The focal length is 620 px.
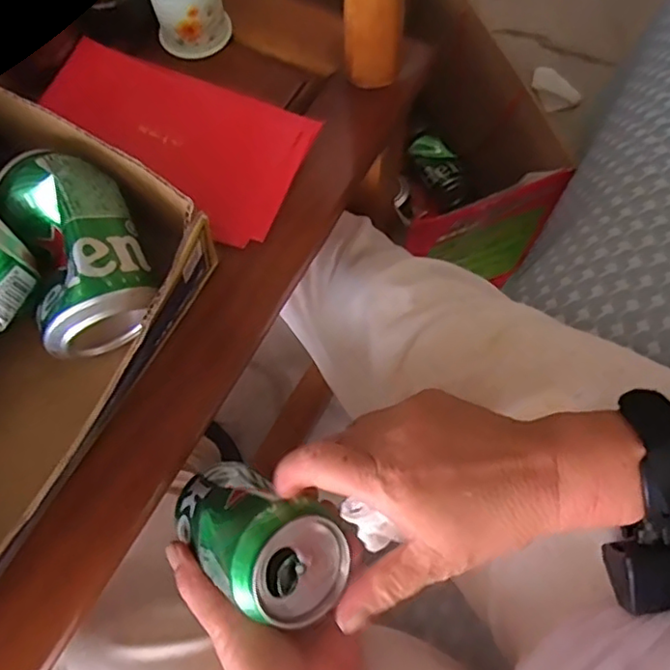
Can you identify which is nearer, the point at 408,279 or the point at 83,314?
the point at 83,314

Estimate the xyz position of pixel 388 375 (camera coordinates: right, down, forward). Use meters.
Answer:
(0.034, 0.025, 0.387)

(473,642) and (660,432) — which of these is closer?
(660,432)

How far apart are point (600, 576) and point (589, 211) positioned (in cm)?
30.0

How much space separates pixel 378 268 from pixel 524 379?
125 mm

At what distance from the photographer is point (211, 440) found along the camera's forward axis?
0.783 m

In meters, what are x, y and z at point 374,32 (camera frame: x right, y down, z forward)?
(0.024, -0.186, 0.378)

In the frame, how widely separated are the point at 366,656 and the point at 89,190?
0.297 metres

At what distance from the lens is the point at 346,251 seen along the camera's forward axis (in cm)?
45.9

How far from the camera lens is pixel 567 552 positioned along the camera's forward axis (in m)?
0.325

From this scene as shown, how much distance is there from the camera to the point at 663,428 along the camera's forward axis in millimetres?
273

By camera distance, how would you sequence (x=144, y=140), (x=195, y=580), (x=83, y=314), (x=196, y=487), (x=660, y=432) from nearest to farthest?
(x=660, y=432) → (x=83, y=314) → (x=195, y=580) → (x=196, y=487) → (x=144, y=140)

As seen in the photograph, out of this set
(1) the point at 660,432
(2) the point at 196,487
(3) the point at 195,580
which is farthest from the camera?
(2) the point at 196,487

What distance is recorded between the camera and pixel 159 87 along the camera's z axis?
0.422 m

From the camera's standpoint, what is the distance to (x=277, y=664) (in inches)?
12.25

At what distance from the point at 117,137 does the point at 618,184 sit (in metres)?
0.377

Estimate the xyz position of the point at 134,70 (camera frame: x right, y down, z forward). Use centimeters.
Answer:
(-13.9, -18.3, 42.6)

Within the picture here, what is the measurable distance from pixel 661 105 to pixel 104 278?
46.7 cm

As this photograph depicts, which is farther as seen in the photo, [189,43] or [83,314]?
[189,43]

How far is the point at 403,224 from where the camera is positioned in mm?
624

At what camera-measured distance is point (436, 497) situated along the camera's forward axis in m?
0.270

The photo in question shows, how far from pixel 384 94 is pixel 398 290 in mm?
139

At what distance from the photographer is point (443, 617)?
1.362ft
